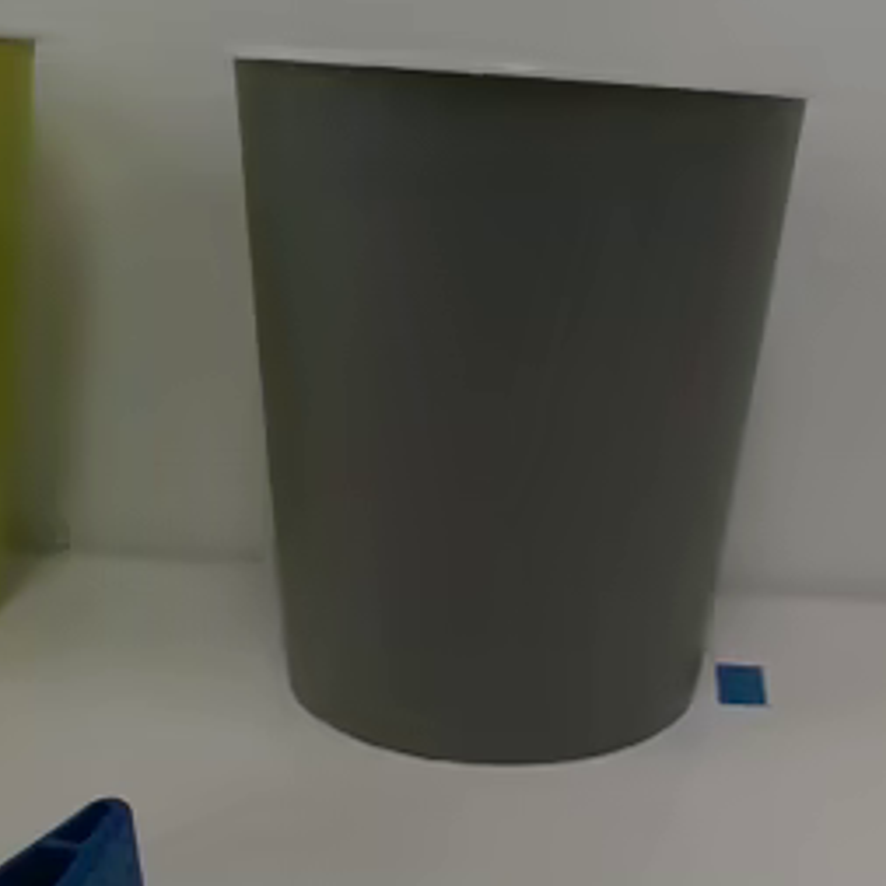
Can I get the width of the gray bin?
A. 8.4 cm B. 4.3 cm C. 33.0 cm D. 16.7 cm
D
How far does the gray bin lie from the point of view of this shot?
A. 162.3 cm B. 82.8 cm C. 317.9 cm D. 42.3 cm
D
